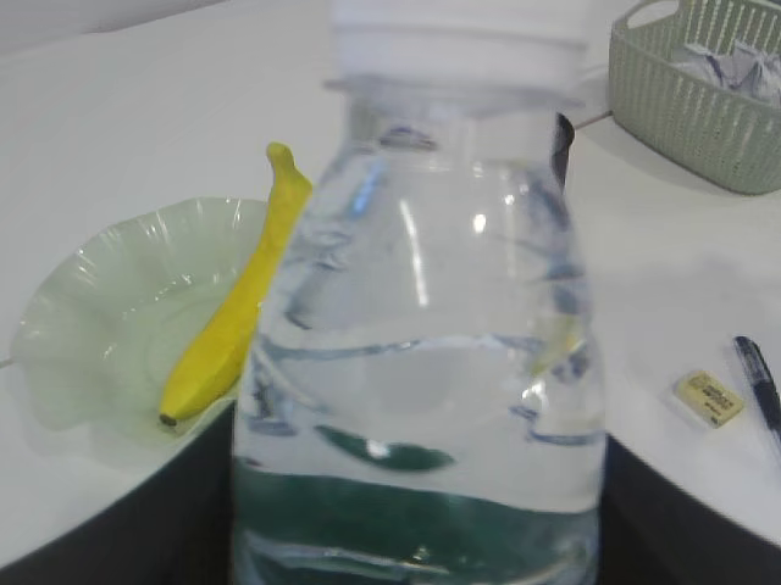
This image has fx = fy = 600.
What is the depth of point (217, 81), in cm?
74.0
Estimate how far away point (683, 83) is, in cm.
49.8
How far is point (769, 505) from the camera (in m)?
0.333
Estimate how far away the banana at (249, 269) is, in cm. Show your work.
Real size ≈ 18.1 cm
Edges: (185, 418), (295, 164)
Size in pixels = √((295 - 185)² + (418 - 164)²) = 277 px
Depth = focal length × real size / size in pixels = 600 × 18.1 / 277 = 39.2 cm
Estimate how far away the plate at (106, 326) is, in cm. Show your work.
Real size ≈ 17.5 cm
Edges: (109, 442), (149, 213)
Size in pixels = √((149 - 109)² + (442 - 213)²) = 232 px
Depth = focal length × real size / size in pixels = 600 × 17.5 / 232 = 45.3 cm
